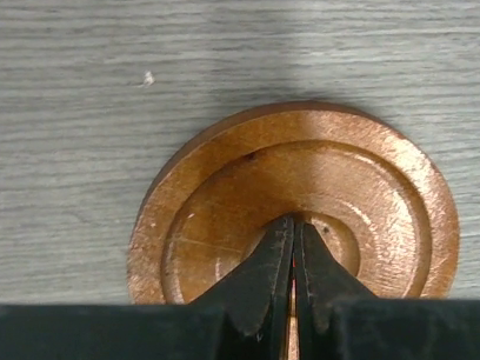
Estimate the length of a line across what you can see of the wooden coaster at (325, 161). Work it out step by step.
True span ≈ 9.5 cm
Edges: (142, 205), (451, 197)
Span in pixels = √((451 - 142)² + (205 - 197)²) = 309 px
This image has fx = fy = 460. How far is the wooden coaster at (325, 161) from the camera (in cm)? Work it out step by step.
Depth = focal length × true span / span in pixels = 460 × 9.5 / 309 = 14.1 cm
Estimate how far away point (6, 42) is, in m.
0.119
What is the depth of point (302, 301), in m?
0.083
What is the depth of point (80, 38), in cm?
12.2
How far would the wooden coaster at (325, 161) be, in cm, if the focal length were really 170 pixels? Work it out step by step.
Depth = focal length × true span / span in pixels = 170 × 9.5 / 309 = 5.2 cm
